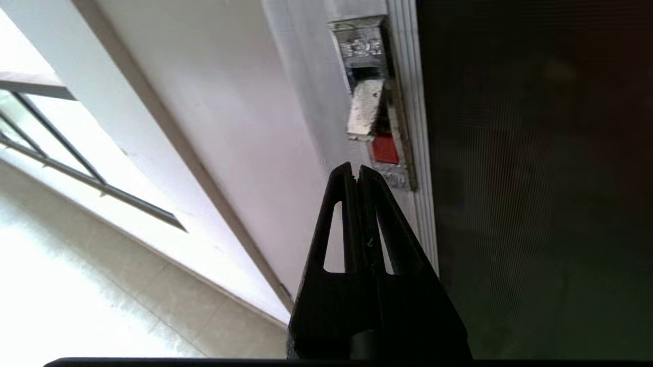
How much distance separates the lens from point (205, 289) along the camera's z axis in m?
1.928

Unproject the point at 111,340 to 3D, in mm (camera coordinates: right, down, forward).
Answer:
(-1226, 877, 1874)

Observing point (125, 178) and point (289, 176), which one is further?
point (125, 178)

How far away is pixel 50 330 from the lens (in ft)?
6.782

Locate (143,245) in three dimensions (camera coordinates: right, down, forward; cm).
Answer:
(-131.8, 43.3, 236.6)

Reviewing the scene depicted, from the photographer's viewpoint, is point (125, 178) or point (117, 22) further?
point (125, 178)

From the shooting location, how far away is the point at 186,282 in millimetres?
2005

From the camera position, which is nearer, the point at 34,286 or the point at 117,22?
the point at 117,22

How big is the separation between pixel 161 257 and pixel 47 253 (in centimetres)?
121.1

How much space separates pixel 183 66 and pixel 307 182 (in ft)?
1.034

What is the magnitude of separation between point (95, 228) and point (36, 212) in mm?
1030

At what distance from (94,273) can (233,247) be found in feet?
5.890

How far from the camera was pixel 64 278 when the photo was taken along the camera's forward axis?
2383 mm

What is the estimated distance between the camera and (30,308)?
7.443ft

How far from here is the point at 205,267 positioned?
1.674m

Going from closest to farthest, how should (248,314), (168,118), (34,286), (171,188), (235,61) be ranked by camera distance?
(235,61), (168,118), (171,188), (248,314), (34,286)

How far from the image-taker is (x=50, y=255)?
263.8cm

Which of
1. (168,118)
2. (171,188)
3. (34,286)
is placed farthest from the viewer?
(34,286)

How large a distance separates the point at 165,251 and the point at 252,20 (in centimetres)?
195.9

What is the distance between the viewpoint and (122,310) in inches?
78.98

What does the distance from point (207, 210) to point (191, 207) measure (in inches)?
4.13

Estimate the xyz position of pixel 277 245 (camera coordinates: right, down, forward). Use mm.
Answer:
(-152, 179, 992)

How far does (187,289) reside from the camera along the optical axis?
1.962 metres
